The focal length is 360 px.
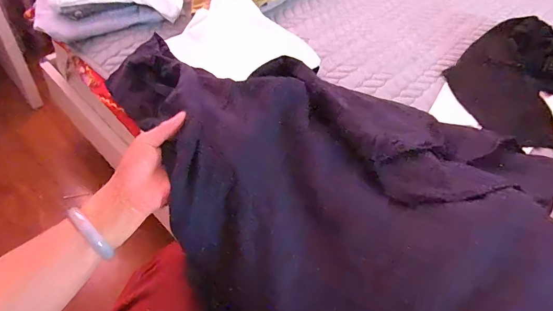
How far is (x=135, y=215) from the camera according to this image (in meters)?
0.380

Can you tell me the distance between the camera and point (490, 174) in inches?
19.50

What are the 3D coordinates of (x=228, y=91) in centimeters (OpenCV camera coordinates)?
(-6.8, -9.1, 48.9)

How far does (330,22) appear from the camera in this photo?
0.867 metres

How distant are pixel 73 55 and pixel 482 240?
779mm

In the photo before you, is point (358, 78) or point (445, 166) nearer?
point (445, 166)

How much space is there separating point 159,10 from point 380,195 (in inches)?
22.62

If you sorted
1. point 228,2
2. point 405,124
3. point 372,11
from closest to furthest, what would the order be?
point 405,124
point 228,2
point 372,11

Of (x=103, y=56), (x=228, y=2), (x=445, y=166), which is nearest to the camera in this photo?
(x=445, y=166)

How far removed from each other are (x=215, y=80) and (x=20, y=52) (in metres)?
1.190

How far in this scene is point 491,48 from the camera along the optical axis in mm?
818

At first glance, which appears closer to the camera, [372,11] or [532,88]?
[532,88]

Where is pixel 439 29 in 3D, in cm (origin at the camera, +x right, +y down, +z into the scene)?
(40.0, -31.8, 92.4)

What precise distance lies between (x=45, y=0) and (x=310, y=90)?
631mm

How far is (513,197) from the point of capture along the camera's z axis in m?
0.465

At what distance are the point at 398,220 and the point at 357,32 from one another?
1.764 ft

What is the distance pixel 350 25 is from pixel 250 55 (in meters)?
0.339

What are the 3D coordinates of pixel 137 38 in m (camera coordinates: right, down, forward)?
(-0.299, -0.251, 0.714)

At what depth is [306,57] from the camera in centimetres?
66.9

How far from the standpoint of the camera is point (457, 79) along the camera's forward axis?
2.510ft

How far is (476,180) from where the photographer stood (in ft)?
1.582

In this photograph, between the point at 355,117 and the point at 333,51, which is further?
the point at 333,51

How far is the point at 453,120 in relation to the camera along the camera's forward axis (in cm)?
65.5
